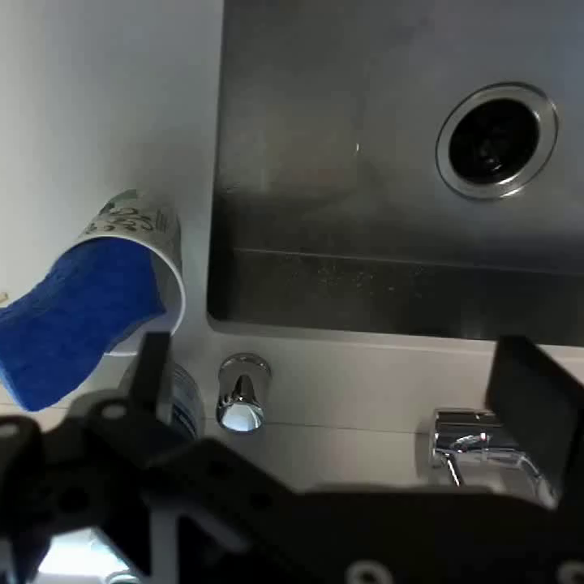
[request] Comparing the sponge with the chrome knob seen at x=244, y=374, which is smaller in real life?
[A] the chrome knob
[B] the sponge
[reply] [A] the chrome knob
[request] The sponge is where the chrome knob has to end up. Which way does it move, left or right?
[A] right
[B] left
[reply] [B] left
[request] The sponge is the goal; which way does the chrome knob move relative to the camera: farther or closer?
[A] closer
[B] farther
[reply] [A] closer
